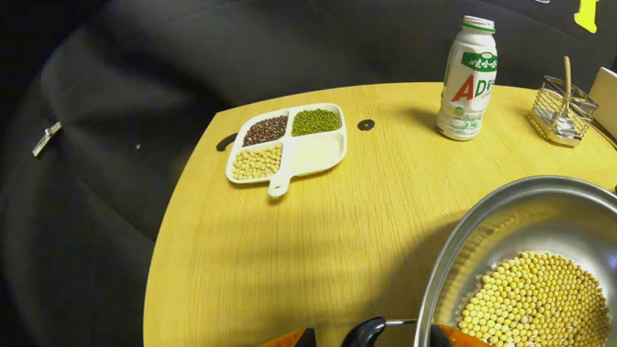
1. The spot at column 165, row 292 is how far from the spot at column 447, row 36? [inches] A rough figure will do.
28 inches.
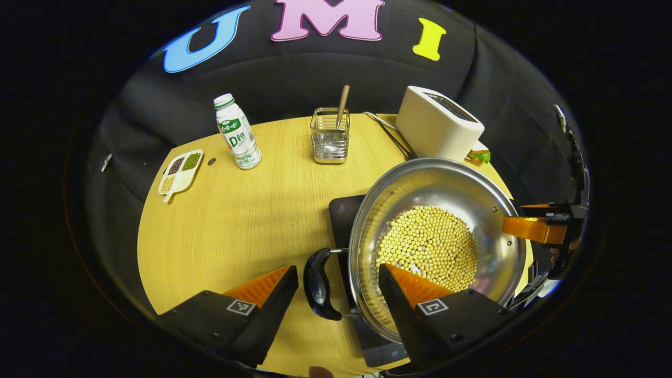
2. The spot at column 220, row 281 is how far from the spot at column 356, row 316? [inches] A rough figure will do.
9 inches.
